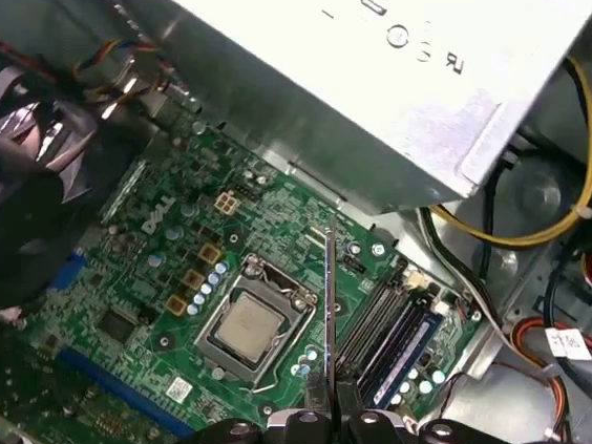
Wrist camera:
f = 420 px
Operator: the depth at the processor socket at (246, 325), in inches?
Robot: around 9.6 inches
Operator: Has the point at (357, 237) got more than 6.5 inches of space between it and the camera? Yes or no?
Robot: yes
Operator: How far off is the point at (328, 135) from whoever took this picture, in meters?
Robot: around 0.145 meters
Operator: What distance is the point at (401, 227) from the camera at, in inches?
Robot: around 10.3 inches
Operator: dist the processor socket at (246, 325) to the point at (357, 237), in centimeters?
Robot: around 8.5 centimeters
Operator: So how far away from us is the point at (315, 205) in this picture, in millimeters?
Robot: around 253 millimeters
